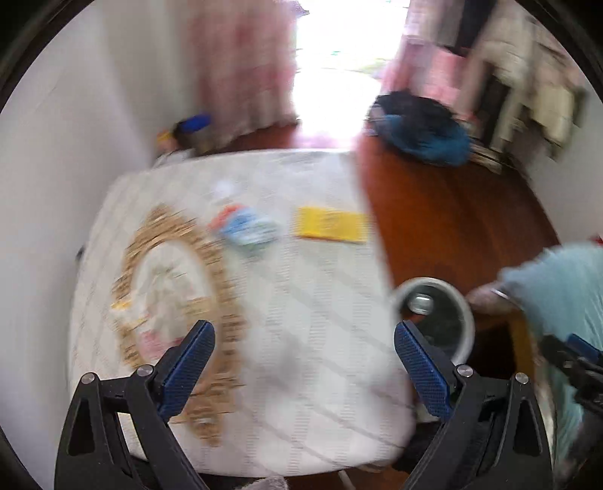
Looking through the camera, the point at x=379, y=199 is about 96cm away.
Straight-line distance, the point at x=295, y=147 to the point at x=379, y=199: 50cm.
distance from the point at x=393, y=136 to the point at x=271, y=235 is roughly 105cm
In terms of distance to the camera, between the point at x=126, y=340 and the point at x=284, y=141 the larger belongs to the point at x=284, y=141.
